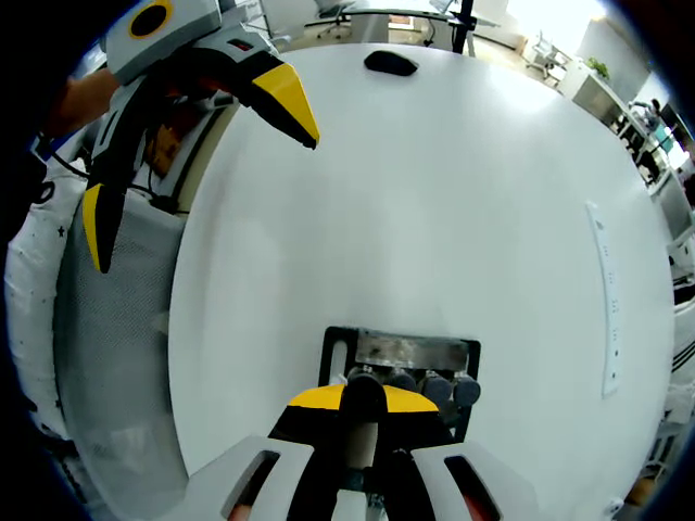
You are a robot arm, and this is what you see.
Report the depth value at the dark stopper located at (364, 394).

11 cm

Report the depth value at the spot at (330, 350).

18 cm

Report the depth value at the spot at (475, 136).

24 cm

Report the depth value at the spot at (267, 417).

17 cm

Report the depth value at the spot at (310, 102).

26 cm

